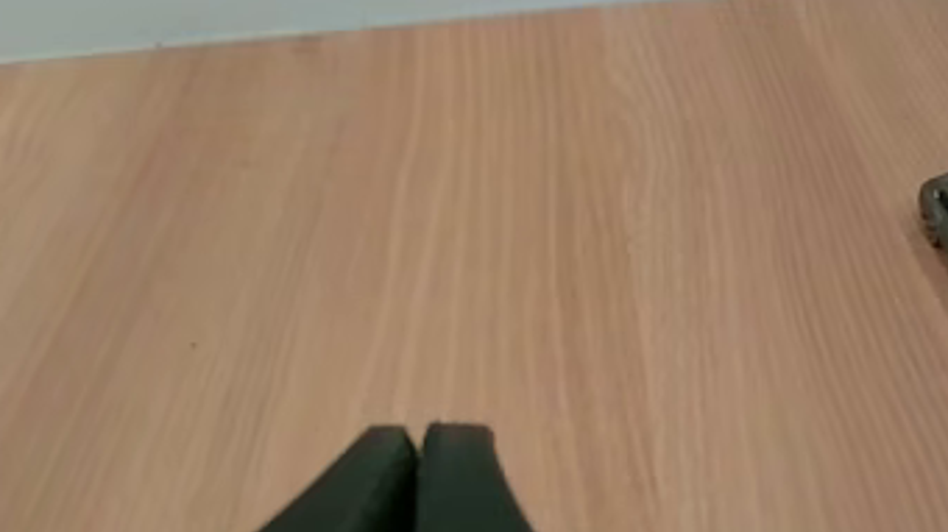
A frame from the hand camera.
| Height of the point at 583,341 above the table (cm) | 0 |
